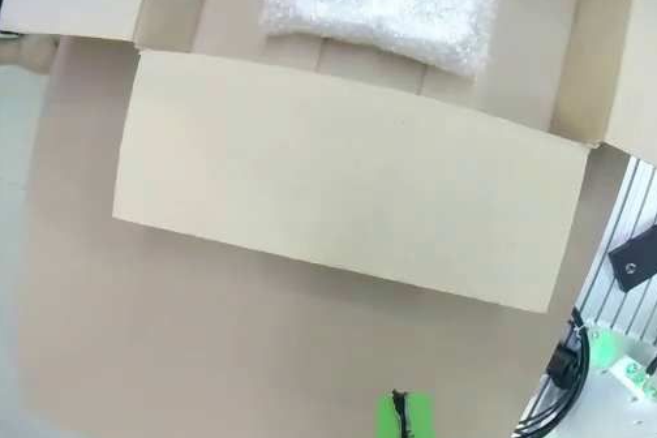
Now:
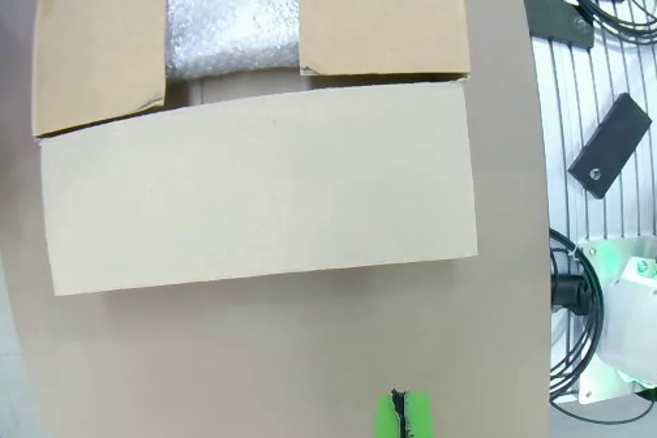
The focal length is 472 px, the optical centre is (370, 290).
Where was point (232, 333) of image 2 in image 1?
[244, 270]
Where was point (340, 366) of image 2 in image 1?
[331, 345]
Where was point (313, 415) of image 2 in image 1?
[285, 378]
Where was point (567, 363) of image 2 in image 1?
[526, 424]
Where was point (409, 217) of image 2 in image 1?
[472, 249]
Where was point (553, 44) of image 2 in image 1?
hidden
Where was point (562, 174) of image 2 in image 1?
[602, 254]
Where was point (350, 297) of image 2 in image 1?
[369, 286]
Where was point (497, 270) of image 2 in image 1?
[512, 321]
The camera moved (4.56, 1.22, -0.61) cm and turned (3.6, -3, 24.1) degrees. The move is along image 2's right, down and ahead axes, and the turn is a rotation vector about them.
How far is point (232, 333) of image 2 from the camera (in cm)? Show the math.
Match in image 1: (244, 270)
Lens distortion: small
Corrected for the turn = (244, 270) rotated by (-3.6, 3, -24.1) degrees = (278, 346)
Disparity in x = 278 − 232 = 46 px
Pixels from centre = 278 − 370 = -92 px
Depth = (focal length × move right − pixels from centre × move ahead) / disparity = (472 × 4.56 − (-92) × (-0.61)) / 46 = (2152.32 − 56.12) / 46 = 2096.2 / 46 = 45.6 cm
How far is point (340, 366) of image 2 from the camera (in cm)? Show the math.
Match in image 1: (331, 345)
Lens distortion: small
Corrected for the turn = (331, 345) rotated by (-3.6, 3, -24.1) degrees = (387, 380)
Disparity in x = 387 − 340 = 47 px
Pixels from centre = 387 − 370 = 17 px
Depth = (focal length × move right − pixels from centre × move ahead) / disparity = (472 × 4.56 − 17 × (-0.61)) / 47 = (2152.32 − (-10.37)) / 47 = 2162.69 / 47 = 46.0 cm
